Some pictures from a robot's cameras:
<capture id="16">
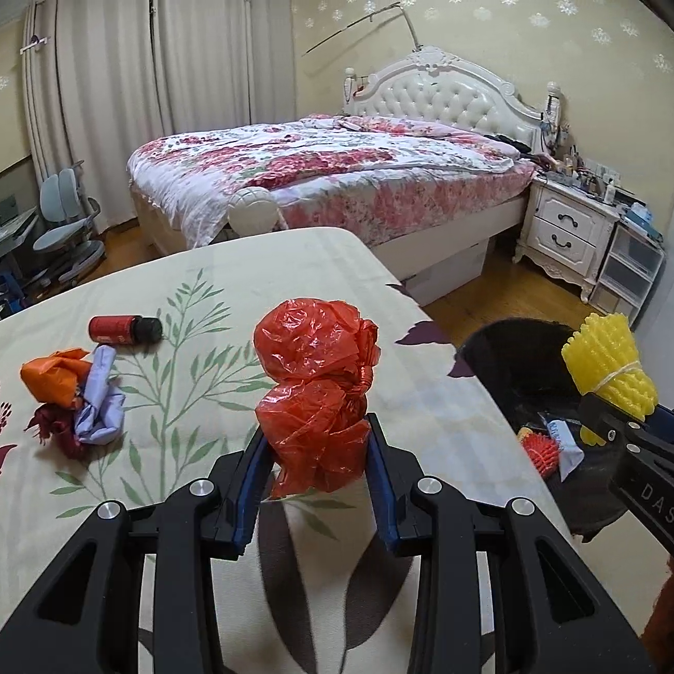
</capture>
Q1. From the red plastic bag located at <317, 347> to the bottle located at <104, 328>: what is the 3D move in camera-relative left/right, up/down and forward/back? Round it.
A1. left: 17 cm / up: 2 cm / forward: 11 cm

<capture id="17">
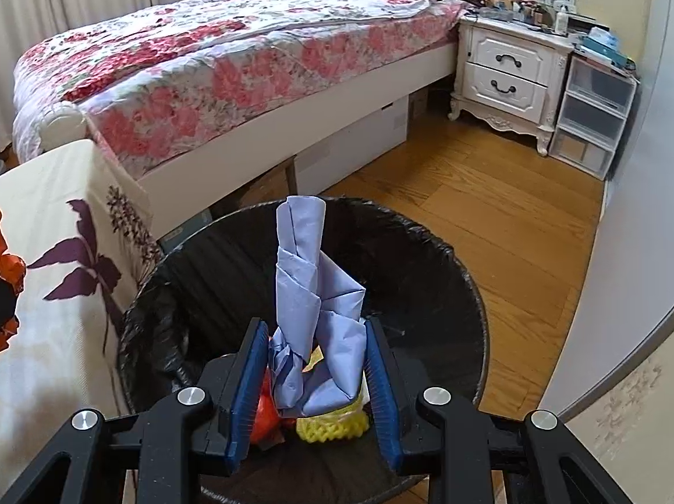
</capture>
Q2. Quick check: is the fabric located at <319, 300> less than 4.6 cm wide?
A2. yes

